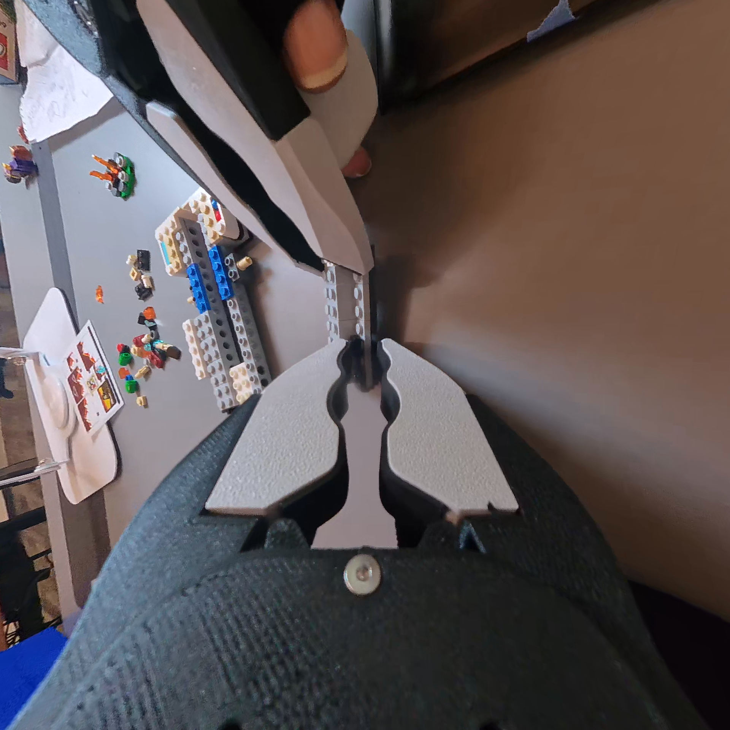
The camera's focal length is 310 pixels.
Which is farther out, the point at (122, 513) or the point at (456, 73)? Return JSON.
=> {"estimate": "point at (122, 513)"}
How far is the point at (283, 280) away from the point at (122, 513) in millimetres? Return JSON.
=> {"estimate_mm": 322}
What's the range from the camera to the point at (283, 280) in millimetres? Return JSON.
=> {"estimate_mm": 185}
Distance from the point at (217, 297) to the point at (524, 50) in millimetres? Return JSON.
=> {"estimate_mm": 197}
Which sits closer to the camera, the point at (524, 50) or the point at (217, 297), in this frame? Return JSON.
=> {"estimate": "point at (524, 50)"}
